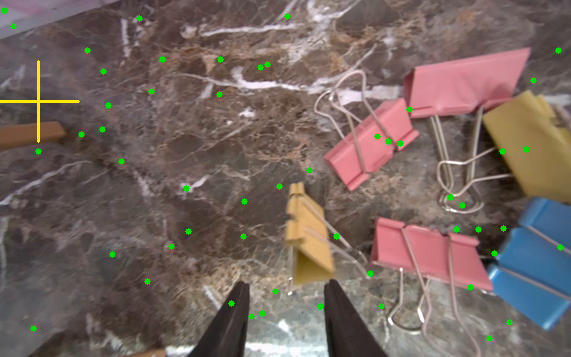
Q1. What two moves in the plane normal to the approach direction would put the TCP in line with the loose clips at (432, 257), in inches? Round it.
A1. right by 3; up by 0

